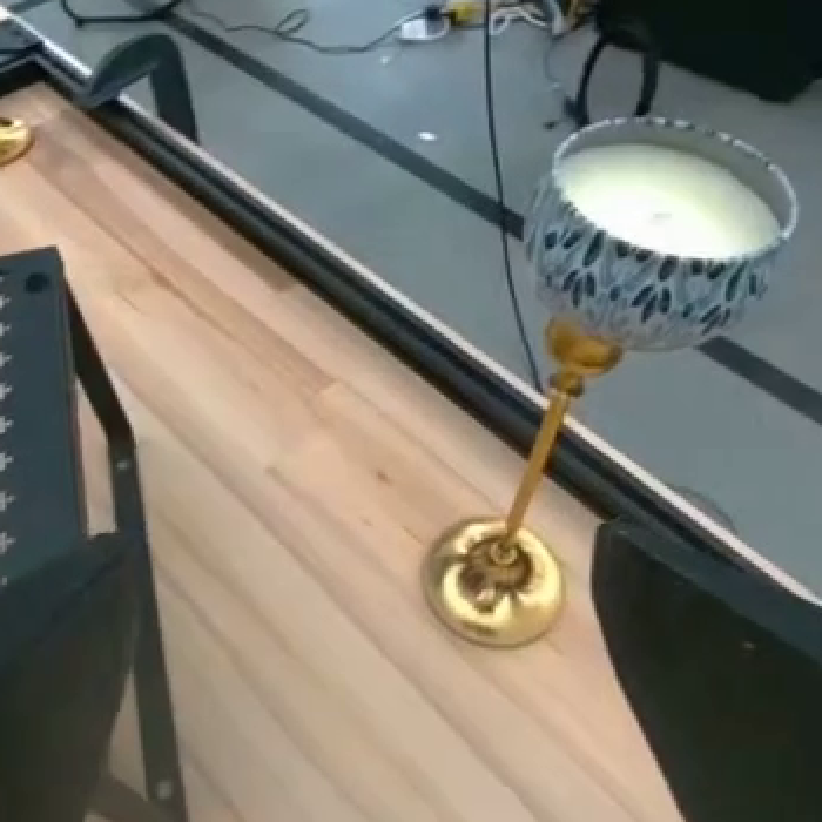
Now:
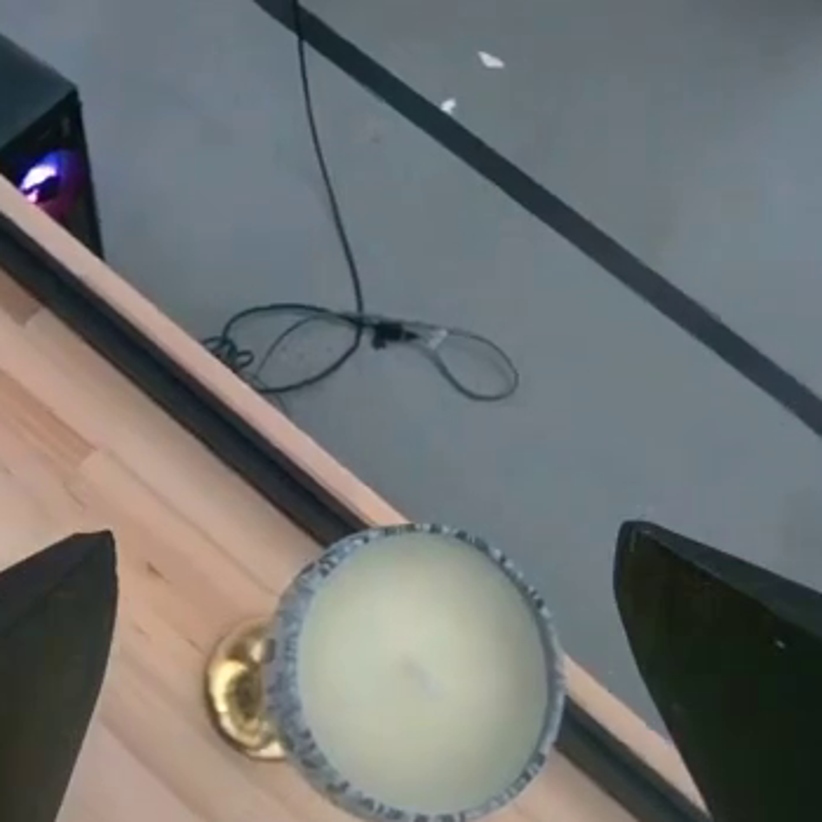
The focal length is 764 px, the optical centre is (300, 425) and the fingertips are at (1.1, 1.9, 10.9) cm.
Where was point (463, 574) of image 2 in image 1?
[694, 171]
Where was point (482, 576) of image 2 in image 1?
[708, 172]
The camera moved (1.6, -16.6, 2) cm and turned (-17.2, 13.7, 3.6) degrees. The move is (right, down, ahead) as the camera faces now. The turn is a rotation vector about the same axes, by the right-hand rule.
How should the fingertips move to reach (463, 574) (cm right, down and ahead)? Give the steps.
Same point in image 1: (694, 171)
Lens distortion: small
With the camera's turn undone = (694, 171) rotated by (17.2, -13.7, -3.6) degrees = (502, -103)
Disparity in y = -103 - 574 = -677 px
Pixels from centre = -103 - 425 = -528 px
Depth = (focal length × move down - pixels from centre × move ahead) / disparity = (764 × (-16.6) - (-528) × 2) / (-677) = (-12682.4 - (-1056)) / (-677) = -11626.4 / (-677) = 17.2 cm
Right of the camera = (x - centre x) × depth / focal length = (463 - 300) × 17.2 / 764 = 3.7 cm
Down from the camera = (y - centre y) × depth / focal length = (574 - 425) × 17.2 / 764 = 3.4 cm
From the fingertips = (right, down, depth) - fingertips = (3.7, 3.4, 17.2) - (1.1, 1.9, 10.9) = (2.6, 1.5, 6.3) cm
Between the fingers? no
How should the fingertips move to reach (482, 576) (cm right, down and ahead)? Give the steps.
Same point in image 1: (708, 172)
Lens distortion: small
With the camera's turn undone = (708, 172) rotated by (17.2, -13.7, -3.6) degrees = (515, -101)
Disparity in y = -101 - 576 = -677 px
Pixels from centre = -101 - 425 = -526 px
Depth = (focal length × move down - pixels from centre × move ahead) / disparity = (764 × (-16.6) - (-526) × 2) / (-677) = (-12682.4 - (-1052)) / (-677) = -11630.4 / (-677) = 17.2 cm
Right of the camera = (x - centre x) × depth / focal length = (482 - 300) × 17.2 / 764 = 4.1 cm
Down from the camera = (y - centre y) × depth / focal length = (576 - 425) × 17.2 / 764 = 3.4 cm
From the fingertips = (right, down, depth) - fingertips = (4.1, 3.4, 17.2) - (1.1, 1.9, 10.9) = (3.0, 1.5, 6.3) cm
Between the fingers? no
